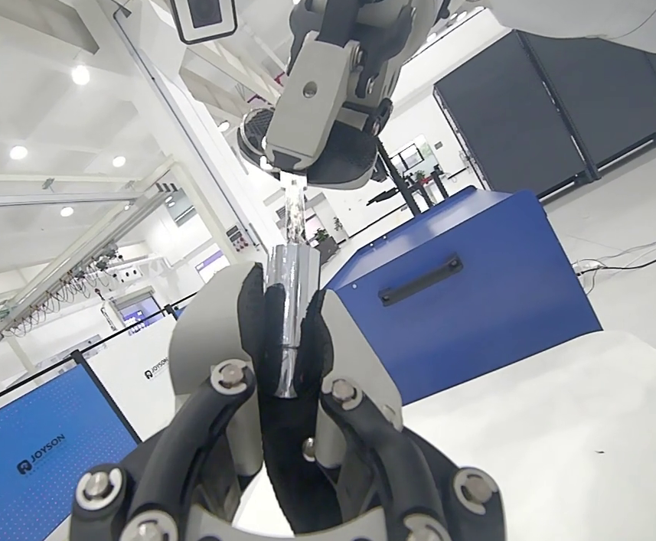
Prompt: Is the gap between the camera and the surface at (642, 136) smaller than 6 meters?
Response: Yes.

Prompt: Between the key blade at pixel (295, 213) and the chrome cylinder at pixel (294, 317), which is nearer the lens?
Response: The chrome cylinder.

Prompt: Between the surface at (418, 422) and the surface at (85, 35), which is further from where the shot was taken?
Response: The surface at (85, 35).

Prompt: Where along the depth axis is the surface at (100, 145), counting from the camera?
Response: 5.53 meters.

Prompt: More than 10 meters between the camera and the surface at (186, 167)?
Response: No.

